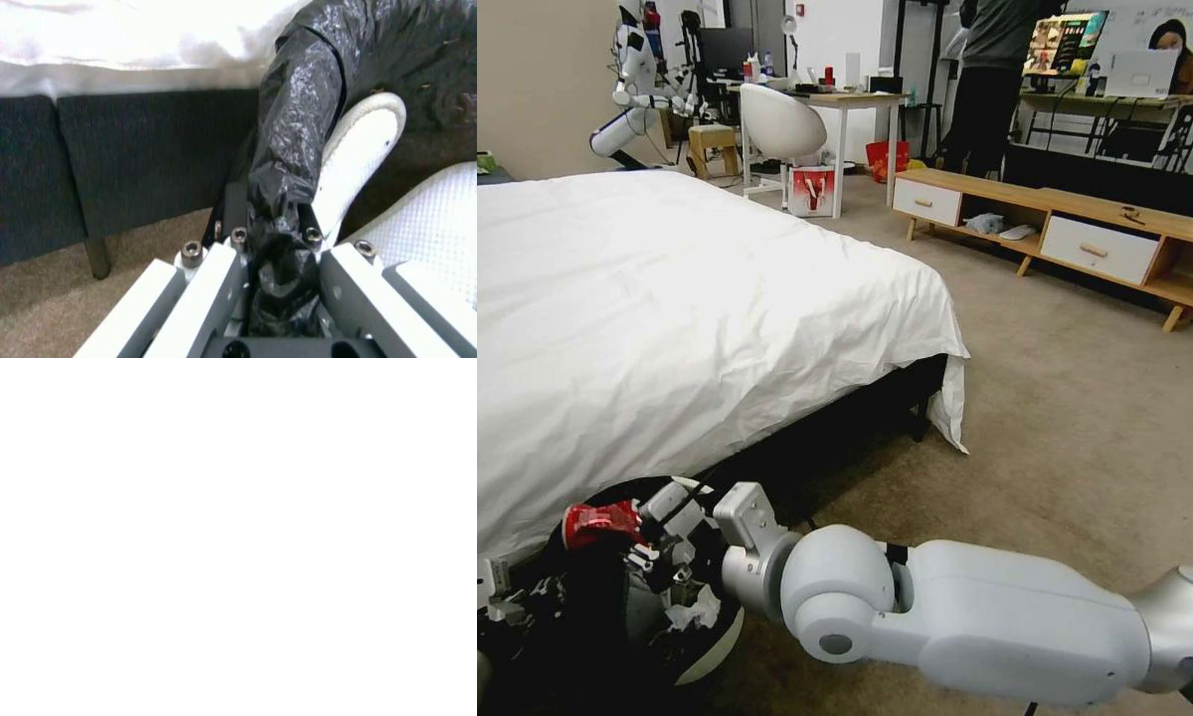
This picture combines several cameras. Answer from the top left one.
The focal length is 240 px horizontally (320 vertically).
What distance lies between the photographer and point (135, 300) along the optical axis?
0.235 feet

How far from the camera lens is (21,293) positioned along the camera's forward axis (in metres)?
0.380

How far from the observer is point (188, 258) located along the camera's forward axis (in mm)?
90

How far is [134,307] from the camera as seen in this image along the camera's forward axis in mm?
70

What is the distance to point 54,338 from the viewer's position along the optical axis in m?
0.365

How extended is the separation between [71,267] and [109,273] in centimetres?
6.7

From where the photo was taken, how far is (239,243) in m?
0.095

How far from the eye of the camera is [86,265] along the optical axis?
1.384 feet

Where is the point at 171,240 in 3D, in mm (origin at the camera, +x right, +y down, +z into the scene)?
(-129, 92, 464)

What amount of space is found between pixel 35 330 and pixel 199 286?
441 millimetres

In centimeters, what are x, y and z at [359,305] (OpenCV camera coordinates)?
(3.5, 2.8, 7.0)

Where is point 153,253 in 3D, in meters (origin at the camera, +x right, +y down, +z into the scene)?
(-0.156, 0.106, 0.445)

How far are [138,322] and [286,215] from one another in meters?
0.058

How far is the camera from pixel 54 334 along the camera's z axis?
0.367 metres

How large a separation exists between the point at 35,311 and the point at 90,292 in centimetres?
7.6

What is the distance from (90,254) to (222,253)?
1.285 ft

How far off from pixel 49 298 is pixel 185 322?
1.478ft

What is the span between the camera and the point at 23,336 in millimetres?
359
